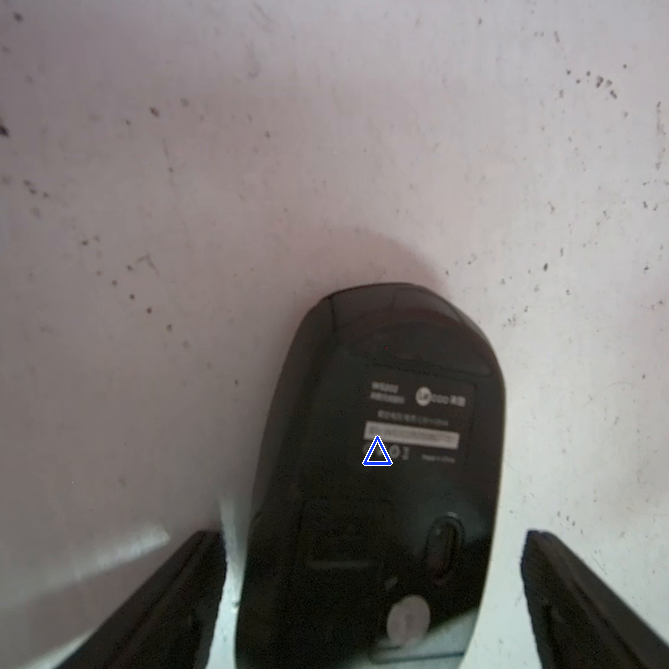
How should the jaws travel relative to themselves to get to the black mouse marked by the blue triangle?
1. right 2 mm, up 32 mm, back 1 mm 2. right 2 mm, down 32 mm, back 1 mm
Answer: 1
